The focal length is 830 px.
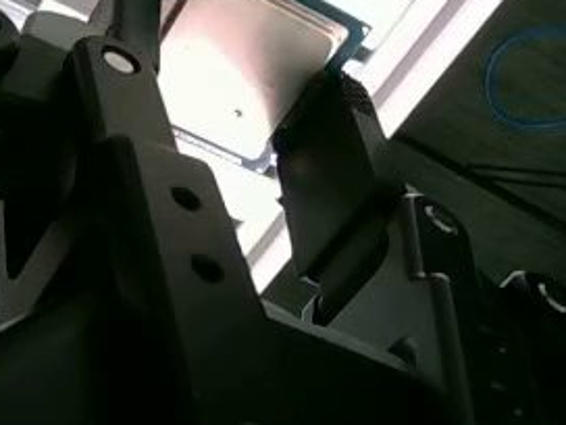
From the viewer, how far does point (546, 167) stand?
5.074 ft

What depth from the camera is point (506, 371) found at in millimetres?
98

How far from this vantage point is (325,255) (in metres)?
0.137

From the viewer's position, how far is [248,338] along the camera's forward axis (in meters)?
0.078

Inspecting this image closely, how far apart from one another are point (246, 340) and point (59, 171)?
42 mm

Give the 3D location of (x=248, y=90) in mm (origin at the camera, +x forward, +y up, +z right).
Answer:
(158, 23, -7)

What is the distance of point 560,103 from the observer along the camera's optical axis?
1.468 m

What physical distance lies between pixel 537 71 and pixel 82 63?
1.411 m

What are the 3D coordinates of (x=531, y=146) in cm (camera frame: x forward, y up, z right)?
(151.8, 11.9, 43.4)

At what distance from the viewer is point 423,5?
38.7 centimetres

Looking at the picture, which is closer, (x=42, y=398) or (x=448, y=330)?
(x=42, y=398)

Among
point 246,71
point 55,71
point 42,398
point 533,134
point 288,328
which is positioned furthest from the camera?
point 533,134

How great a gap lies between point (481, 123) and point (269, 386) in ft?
4.781

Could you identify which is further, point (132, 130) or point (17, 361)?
point (132, 130)

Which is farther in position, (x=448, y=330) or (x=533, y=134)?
(x=533, y=134)

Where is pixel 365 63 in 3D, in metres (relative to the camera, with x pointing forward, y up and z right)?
(0.404, 0.073, 0.039)

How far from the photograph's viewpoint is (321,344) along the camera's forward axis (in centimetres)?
9.1

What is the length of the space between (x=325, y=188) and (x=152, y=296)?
7.1cm

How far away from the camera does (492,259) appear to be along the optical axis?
1651 mm

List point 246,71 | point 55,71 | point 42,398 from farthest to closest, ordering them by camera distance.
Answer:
point 246,71 > point 55,71 > point 42,398

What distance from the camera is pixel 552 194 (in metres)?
1.490

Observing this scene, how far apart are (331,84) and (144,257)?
0.286 feet
